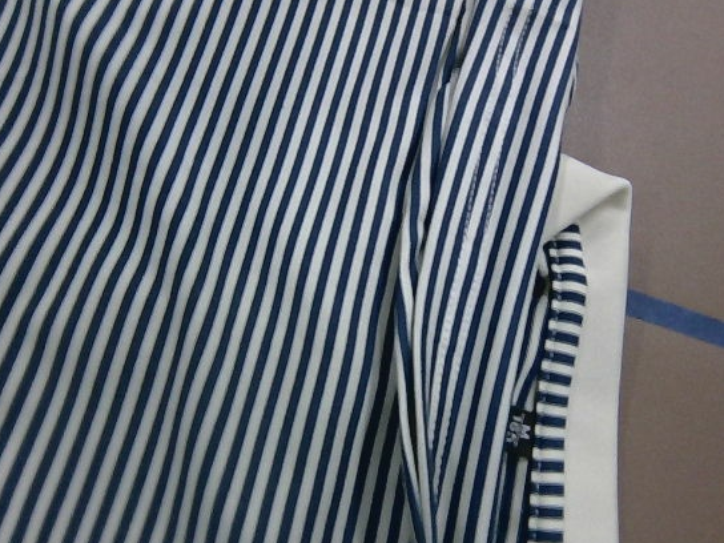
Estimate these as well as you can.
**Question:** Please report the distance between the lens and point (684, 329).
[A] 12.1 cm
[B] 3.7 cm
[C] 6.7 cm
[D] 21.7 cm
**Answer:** [D]

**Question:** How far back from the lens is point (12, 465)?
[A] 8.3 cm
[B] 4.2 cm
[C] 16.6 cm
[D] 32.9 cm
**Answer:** [C]

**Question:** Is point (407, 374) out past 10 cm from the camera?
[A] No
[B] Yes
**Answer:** [B]

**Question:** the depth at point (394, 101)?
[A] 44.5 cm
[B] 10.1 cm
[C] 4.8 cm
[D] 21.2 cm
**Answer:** [D]

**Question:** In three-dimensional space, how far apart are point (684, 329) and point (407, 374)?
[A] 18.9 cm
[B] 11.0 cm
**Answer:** [B]

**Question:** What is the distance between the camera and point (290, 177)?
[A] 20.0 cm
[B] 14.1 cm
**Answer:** [A]

